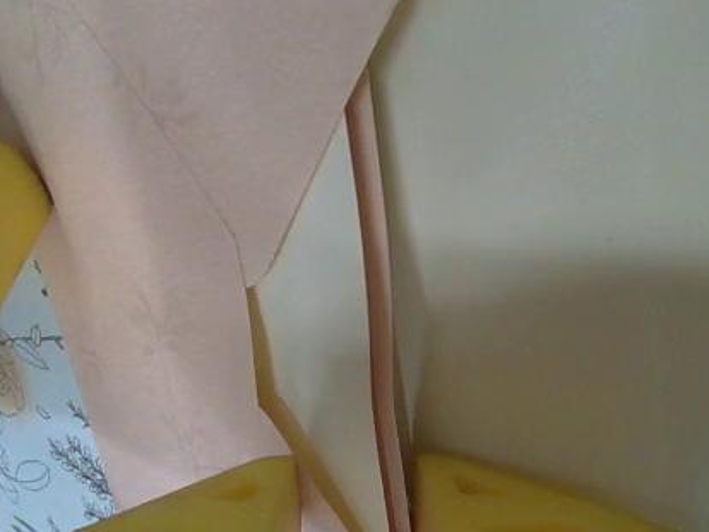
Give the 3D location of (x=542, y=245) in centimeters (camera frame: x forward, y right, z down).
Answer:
(7.1, 2.0, -0.2)

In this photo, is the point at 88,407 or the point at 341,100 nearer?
the point at 341,100

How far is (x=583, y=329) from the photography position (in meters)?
0.07

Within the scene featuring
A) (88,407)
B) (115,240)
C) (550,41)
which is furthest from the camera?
(88,407)

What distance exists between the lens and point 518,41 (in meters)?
0.06

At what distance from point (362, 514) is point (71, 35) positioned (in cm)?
8.4

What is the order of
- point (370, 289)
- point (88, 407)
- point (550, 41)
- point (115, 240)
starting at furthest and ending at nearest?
point (88, 407) > point (115, 240) > point (370, 289) > point (550, 41)

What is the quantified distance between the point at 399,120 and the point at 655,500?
0.05 metres

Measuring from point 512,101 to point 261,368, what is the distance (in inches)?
2.22

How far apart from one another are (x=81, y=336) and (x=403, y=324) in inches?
2.92

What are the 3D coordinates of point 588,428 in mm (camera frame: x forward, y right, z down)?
(77, 27, 18)

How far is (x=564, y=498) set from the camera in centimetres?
7.7

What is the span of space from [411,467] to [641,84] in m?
0.06

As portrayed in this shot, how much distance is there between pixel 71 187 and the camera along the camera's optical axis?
11.0 cm

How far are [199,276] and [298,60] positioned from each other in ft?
0.13

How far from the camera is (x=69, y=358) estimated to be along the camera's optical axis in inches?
5.37

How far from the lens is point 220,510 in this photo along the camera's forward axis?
0.07 meters

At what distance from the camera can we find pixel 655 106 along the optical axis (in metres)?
0.06

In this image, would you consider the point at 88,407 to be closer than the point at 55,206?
No

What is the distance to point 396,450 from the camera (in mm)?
94

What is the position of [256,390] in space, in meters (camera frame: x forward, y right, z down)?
(0.104, -0.015, 0.019)

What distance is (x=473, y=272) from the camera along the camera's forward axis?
7.7cm

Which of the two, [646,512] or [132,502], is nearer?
[646,512]
